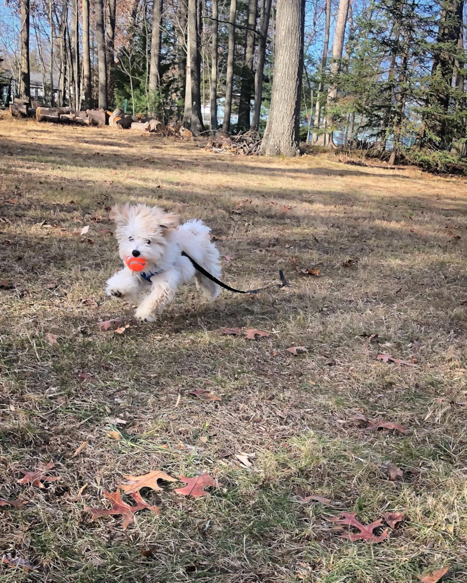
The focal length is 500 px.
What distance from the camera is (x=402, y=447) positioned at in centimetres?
257

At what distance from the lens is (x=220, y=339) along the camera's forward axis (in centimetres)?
371

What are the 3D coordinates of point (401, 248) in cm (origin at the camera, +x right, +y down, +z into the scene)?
(231, -59, 693)

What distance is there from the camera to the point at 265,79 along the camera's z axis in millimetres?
33312

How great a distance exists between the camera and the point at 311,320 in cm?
418

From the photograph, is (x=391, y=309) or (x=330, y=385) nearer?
(x=330, y=385)

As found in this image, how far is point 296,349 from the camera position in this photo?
3648 mm

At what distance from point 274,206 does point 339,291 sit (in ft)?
14.0

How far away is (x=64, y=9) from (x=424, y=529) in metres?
40.2

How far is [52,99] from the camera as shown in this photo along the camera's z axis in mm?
34875

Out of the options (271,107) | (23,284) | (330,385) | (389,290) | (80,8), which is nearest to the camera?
(330,385)

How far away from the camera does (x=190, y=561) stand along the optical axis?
1816 mm

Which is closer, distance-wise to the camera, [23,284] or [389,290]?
[23,284]

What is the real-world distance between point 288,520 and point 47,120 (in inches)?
885

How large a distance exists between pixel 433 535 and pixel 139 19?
38.6 metres

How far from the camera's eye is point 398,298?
4902 millimetres

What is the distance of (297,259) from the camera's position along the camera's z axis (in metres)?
6.02

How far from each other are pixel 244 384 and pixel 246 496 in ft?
3.22

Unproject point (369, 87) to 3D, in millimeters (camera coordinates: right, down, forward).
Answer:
(4953, -7457, 18438)

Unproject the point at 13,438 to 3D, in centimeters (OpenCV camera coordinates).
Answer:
(-102, 68, 234)

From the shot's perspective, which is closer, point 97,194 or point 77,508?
point 77,508

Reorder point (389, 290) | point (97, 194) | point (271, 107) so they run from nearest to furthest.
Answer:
1. point (389, 290)
2. point (97, 194)
3. point (271, 107)

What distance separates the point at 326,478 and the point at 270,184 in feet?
33.0
